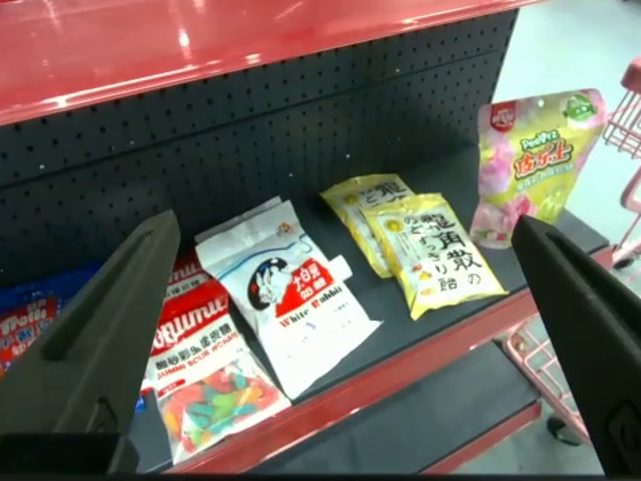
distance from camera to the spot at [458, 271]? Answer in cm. ~55.5 centimetres.
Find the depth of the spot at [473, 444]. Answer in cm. ~82.4 centimetres.
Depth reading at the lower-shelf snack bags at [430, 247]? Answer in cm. ~57.8 centimetres.
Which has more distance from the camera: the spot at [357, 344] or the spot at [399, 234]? The spot at [399, 234].
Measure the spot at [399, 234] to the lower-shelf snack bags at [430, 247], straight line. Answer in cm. ~4.4 centimetres.
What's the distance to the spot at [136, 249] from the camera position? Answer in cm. ~10.9 centimetres.
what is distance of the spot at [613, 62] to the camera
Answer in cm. ~235.2 centimetres.
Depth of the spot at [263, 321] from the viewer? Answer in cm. ~48.8 centimetres.
